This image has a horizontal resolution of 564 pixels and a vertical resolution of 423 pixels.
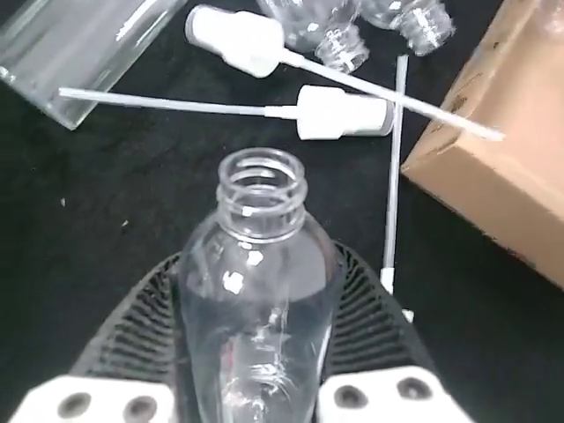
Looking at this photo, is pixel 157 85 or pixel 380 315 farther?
pixel 157 85

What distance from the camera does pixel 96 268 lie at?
17.5 cm

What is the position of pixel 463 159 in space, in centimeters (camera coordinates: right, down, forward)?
(7.2, -1.9, 15.5)

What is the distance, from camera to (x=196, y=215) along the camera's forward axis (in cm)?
18.2

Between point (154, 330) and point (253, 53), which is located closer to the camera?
point (154, 330)

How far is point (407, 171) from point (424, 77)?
0.166ft

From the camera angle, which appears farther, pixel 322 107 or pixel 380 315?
pixel 322 107

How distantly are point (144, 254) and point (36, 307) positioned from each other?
0.161 feet

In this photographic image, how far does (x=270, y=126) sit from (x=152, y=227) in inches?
2.85

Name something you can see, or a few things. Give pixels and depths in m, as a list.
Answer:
- uncapped bottle [260, 304]: 0.105 m

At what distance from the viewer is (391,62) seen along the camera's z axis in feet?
0.661

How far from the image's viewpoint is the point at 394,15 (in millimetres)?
188

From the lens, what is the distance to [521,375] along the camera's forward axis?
185mm

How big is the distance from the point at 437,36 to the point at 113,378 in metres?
0.189

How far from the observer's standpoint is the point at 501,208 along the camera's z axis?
17.0 cm

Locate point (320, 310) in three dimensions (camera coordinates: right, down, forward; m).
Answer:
(0.012, 0.028, 0.110)

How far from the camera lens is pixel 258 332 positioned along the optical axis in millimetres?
107

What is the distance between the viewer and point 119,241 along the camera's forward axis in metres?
0.178
